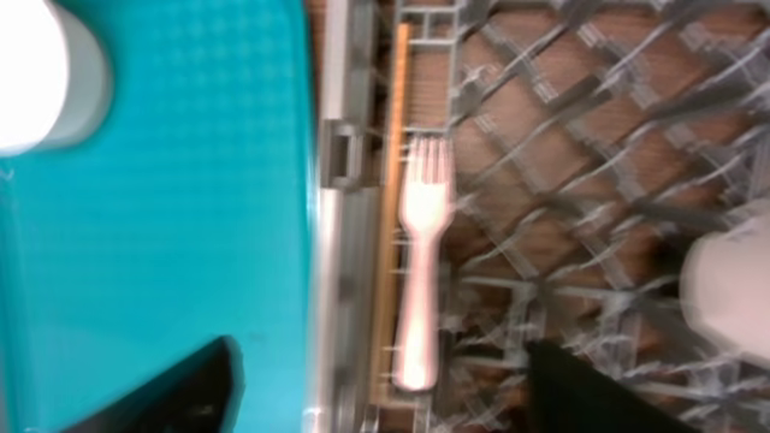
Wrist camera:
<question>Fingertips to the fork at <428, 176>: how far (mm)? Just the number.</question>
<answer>126</answer>
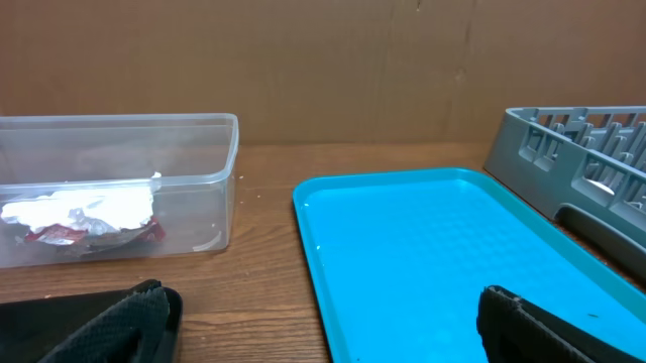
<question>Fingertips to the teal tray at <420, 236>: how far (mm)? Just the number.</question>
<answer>317</answer>
